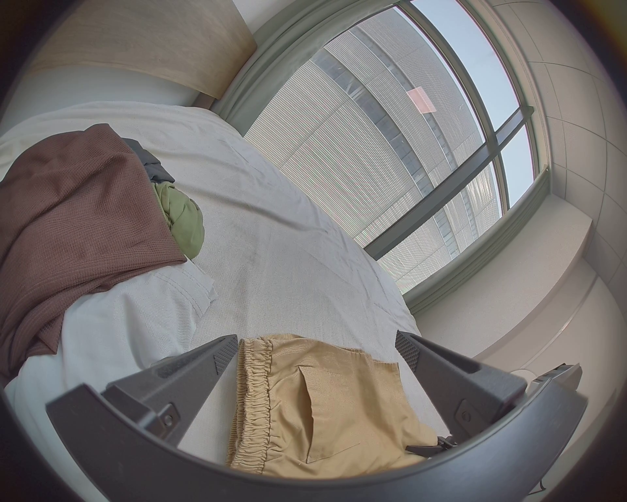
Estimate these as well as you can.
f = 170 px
Range to the surface at <304, 360>, in centimetres? Round it. Number only. -> 21
Who's closer to the camera, the surface at <239, 316> or the surface at <333, 152>? -> surface at <239, 316>
Judging from the image, how far is the surface at <239, 316> from the surface at <218, 296>, in centimetres? Round it. Number only. -> 4
I'd like the distance from the camera to the surface at <267, 137>. (in centimetres) Round it. Number only. -> 93
Which one is farther, camera-wise: the surface at <218, 296> or the surface at <342, 168>? -> surface at <342, 168>
Taking depth into account, what's the distance between the surface at <333, 152> and the surface at <342, 168>, in centimetres? Round it. Number only. -> 13
